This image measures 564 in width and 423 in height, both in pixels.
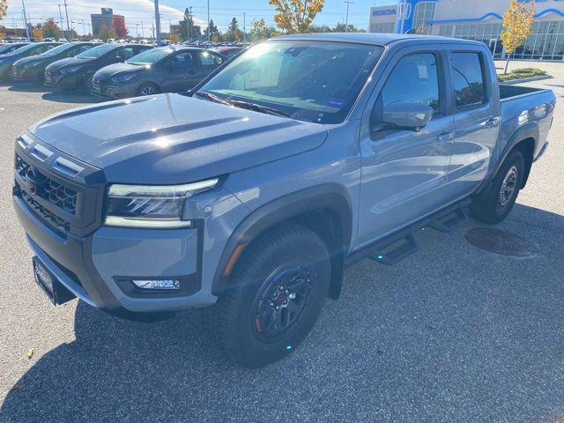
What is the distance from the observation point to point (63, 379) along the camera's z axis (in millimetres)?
2504

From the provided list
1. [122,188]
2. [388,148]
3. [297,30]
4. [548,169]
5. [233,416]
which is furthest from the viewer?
[297,30]

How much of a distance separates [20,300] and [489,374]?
10.7ft

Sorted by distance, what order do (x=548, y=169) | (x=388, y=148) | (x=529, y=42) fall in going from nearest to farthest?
1. (x=388, y=148)
2. (x=548, y=169)
3. (x=529, y=42)

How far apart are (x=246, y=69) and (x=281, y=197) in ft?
5.94

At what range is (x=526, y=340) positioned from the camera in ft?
9.89

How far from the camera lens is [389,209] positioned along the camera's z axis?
10.3ft

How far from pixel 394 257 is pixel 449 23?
59.3 m

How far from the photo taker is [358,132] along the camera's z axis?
267 cm

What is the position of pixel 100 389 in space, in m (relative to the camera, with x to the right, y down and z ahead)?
(-1.02, 1.00, 2.45)

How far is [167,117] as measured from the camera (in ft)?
8.80

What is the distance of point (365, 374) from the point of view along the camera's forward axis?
104 inches

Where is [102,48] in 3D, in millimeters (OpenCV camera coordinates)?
(-6001, -5440, 14594)

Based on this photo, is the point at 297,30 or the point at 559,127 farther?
the point at 297,30

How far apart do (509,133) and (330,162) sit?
2.87 m

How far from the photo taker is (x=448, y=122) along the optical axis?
11.3 ft

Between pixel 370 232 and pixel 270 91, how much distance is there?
49.4 inches

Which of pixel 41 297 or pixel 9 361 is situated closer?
pixel 9 361

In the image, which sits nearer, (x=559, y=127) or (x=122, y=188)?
(x=122, y=188)

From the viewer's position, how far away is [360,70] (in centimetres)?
294

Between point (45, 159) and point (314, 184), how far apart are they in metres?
1.42

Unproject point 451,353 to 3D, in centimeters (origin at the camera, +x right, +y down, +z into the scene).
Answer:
(111, 93, 285)

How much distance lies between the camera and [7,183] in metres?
5.70
